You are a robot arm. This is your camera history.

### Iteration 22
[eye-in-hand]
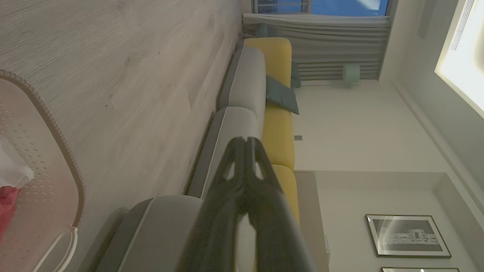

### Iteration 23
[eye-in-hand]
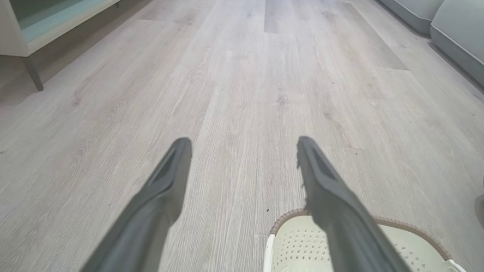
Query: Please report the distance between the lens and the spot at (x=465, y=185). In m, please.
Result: about 0.74 meters
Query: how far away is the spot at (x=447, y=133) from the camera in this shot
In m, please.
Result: about 0.91 meters
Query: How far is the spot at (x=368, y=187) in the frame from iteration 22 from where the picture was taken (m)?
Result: about 2.77 meters
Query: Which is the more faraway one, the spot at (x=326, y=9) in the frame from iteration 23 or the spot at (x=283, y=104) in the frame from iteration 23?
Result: the spot at (x=326, y=9) in the frame from iteration 23
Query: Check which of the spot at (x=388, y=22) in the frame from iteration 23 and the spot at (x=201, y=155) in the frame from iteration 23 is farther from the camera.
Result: the spot at (x=388, y=22) in the frame from iteration 23
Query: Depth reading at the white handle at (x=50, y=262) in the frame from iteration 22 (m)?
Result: about 0.43 meters
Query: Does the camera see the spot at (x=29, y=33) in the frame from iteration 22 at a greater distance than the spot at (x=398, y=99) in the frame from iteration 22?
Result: no
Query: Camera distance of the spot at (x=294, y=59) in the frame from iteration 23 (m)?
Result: about 1.28 meters
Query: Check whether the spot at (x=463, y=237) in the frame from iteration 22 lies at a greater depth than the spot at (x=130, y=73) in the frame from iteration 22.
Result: yes
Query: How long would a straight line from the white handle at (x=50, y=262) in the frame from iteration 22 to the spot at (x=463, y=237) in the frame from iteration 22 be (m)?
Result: about 3.02 meters
